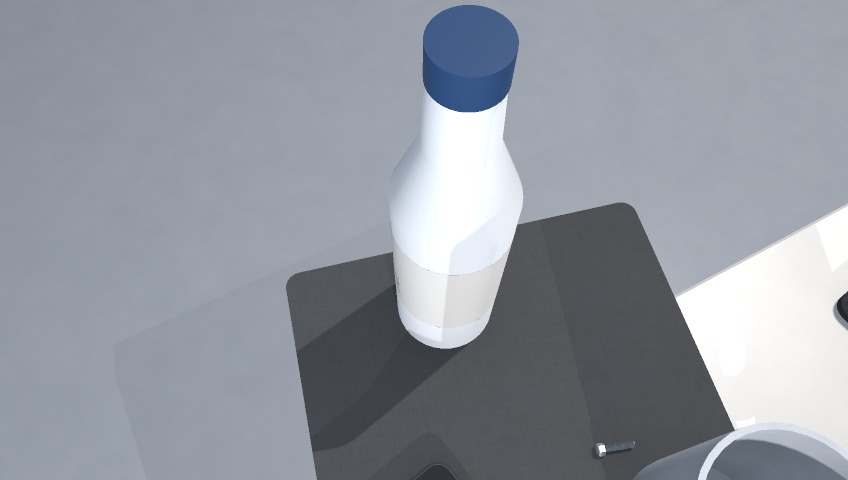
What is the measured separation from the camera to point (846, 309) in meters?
0.396

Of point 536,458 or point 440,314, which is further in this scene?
point 536,458

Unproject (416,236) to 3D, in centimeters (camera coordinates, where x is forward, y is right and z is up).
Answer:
(26.7, -0.3, 0.1)

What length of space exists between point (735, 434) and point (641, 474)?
0.312 feet

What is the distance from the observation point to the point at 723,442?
26.4cm

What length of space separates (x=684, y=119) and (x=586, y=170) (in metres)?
0.234

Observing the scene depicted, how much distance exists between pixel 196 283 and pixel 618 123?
82.6 centimetres

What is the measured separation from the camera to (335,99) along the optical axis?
1.233 metres

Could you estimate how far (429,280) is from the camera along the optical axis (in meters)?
0.298

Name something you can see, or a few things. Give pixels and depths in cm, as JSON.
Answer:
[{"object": "bolt", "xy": [613, 447], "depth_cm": 36.0}]

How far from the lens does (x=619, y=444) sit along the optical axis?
0.361 m

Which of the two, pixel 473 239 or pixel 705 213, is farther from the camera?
pixel 705 213

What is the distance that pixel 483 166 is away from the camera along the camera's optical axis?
236 millimetres

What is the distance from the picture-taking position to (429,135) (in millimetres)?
227

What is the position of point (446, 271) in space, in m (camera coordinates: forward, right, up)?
(0.284, 0.010, -0.014)

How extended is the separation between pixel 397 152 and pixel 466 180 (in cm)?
95.2

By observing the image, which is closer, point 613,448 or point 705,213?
point 613,448

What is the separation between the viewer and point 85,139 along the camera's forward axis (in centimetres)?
118.8
